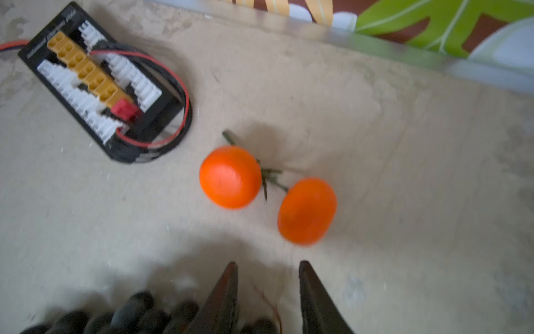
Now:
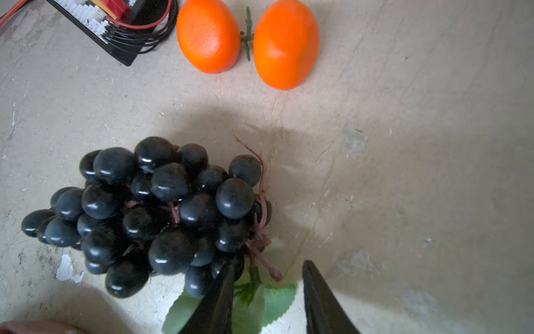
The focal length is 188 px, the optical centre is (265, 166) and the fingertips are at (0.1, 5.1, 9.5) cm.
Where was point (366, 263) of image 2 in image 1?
out of view
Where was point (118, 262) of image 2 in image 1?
out of view
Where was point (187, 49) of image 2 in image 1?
[208, 189]
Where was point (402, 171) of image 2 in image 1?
[392, 326]
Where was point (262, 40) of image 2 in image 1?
[288, 207]
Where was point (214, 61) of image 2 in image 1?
[234, 204]
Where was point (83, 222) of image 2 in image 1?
out of view
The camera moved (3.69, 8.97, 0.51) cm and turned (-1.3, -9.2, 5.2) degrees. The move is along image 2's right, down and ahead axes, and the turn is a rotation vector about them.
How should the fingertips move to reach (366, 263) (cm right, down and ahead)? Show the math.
Same point in image 1: out of view, so can't triangulate
Depth by eye ≈ 11.1 cm
Right of the camera ≈ 6.0 cm
Down from the camera ≈ 5.3 cm
From the fingertips = (right, down, depth) - fingertips = (6.0, 5.3, 11.1) - (0.1, 5.1, 9.5) = (5.9, 0.2, 1.6) cm
If I closed now, would that point be between the fingertips? no
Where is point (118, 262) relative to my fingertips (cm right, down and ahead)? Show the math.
Same point in image 1: out of view, so can't triangulate
Depth by eye ≈ 8.9 cm
Right of the camera ≈ -7.0 cm
Down from the camera ≈ 4.2 cm
From the fingertips = (right, down, depth) - fingertips = (-7.0, 4.2, 8.9) - (0.1, 5.1, 9.5) = (-7.1, -0.9, -0.6) cm
If I closed now, would that point be between the fingertips? no
